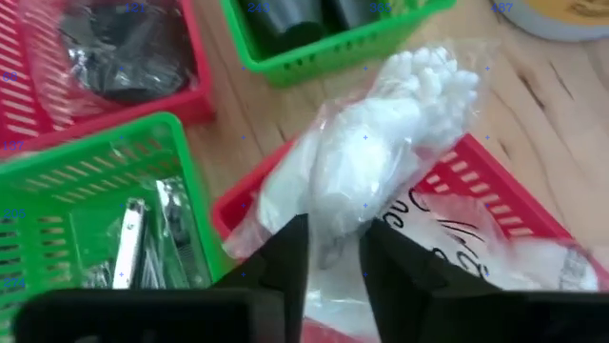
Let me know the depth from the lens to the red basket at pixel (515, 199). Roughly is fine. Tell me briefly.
That's 13cm.
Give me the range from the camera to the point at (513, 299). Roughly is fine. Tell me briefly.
Roughly 4cm.
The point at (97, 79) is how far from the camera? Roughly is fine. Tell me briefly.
Estimated at 18cm.
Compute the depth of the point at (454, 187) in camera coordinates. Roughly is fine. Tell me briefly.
Depth: 16cm.
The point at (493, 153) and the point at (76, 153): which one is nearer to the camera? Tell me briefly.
I'd say the point at (76, 153).
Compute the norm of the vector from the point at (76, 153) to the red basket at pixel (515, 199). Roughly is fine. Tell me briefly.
Around 20cm.
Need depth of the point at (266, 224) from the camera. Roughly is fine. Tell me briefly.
About 11cm from the camera.
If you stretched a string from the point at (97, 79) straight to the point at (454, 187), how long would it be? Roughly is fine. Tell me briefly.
21cm or so.
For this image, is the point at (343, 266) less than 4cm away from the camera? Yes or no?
no
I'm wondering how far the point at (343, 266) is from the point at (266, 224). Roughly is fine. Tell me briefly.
The distance is about 3cm.
